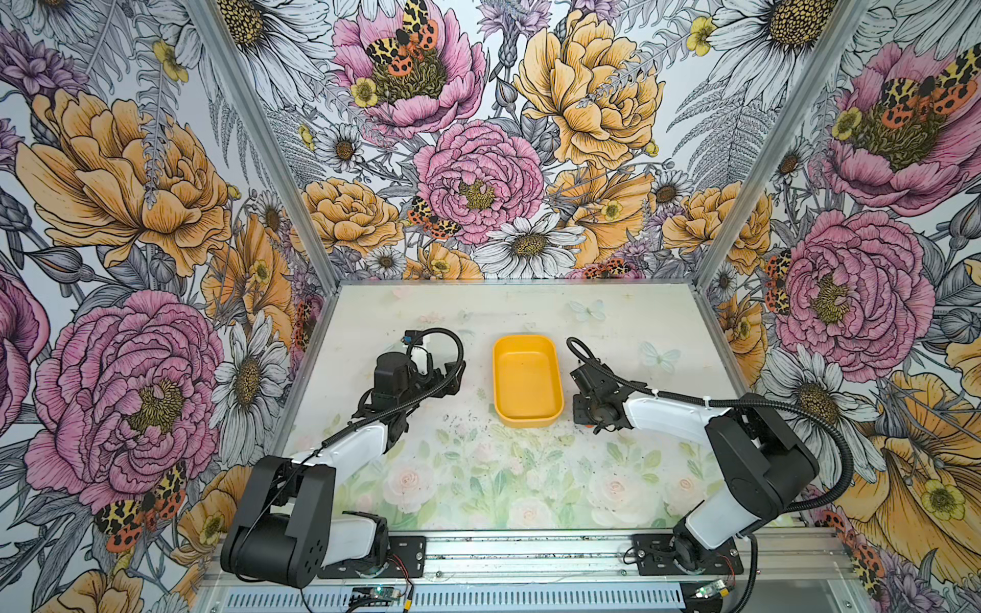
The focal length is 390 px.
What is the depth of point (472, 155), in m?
0.963
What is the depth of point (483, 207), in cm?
107.6
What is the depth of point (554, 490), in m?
0.838
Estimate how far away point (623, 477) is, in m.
0.859
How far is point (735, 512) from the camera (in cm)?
54.2
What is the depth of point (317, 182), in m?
1.010
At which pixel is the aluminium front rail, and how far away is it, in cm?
(506, 557), 76.9 cm
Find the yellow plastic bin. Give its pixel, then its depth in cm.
(528, 387), 99.6 cm
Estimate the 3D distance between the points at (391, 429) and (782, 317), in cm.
92.4
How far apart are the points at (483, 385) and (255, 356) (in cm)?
53.9
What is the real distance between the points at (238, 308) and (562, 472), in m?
0.792
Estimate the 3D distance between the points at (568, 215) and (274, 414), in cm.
93.2
